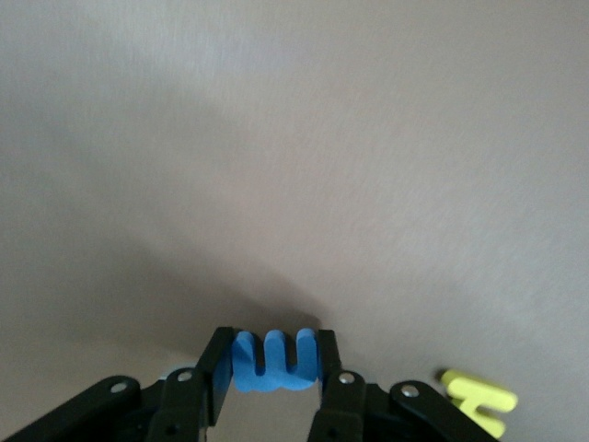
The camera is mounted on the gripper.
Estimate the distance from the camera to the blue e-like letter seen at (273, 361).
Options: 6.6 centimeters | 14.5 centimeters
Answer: 14.5 centimeters
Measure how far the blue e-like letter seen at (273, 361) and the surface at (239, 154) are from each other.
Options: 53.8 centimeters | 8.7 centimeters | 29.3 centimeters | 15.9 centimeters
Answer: 8.7 centimeters
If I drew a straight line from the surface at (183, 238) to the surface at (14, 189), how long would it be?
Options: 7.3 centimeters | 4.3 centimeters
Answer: 7.3 centimeters
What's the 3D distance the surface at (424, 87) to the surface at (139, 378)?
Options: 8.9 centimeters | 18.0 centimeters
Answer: 18.0 centimeters
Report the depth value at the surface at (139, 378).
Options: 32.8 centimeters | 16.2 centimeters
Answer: 16.2 centimeters
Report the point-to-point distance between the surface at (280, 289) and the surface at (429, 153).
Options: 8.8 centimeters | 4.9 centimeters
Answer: 8.8 centimeters
